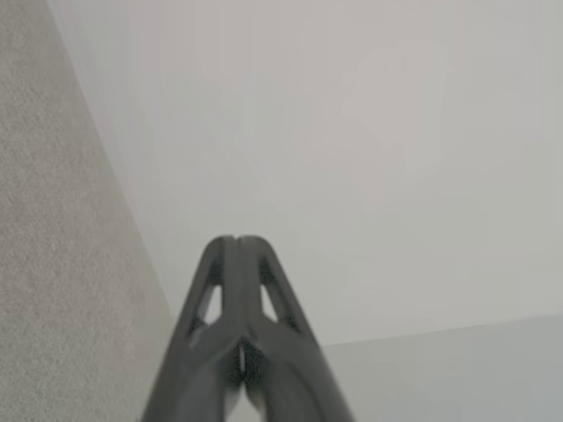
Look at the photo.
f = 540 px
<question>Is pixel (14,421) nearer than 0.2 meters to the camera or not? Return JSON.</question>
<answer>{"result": false}</answer>
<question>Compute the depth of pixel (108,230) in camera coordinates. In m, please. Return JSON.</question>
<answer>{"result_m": 0.404}</answer>
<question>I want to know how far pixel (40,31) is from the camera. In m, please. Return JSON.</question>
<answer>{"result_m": 0.341}</answer>
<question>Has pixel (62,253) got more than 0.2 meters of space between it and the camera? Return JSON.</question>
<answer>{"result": true}</answer>
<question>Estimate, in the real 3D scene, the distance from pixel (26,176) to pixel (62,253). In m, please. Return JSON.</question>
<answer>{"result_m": 0.055}</answer>
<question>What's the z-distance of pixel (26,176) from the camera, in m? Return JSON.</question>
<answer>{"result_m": 0.287}</answer>
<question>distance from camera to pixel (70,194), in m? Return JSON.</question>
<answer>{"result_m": 0.340}</answer>
